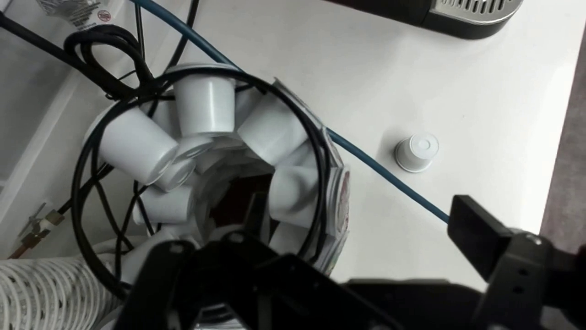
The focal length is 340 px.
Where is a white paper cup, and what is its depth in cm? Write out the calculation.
Location: (204, 92)
Edge pixels: (203, 74), (205, 134)
Apparent size = sqrt((205 - 203)^2 + (134 - 74)^2) = 60 px
Actual size: about 3.8 cm
Distance from the camera = focal length * actual size / apparent size = 340 * 3.8 / 60 = 21.5 cm
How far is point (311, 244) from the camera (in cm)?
21.2
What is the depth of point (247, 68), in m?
0.517
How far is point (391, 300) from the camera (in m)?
0.088
